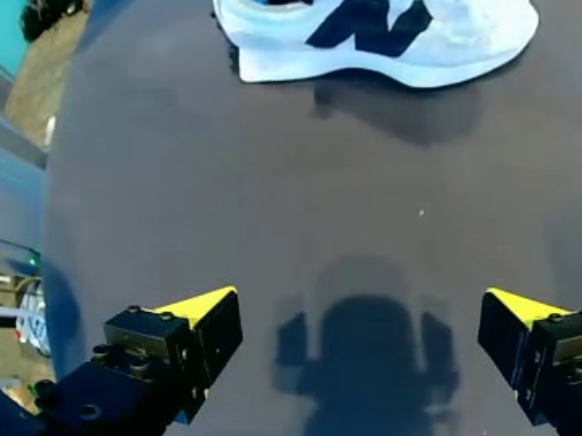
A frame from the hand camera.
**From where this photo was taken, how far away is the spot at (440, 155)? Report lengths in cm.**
24.7

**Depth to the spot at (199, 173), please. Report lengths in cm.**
28.8

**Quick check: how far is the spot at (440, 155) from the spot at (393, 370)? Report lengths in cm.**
17.2

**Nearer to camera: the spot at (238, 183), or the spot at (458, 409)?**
spot at (458, 409)

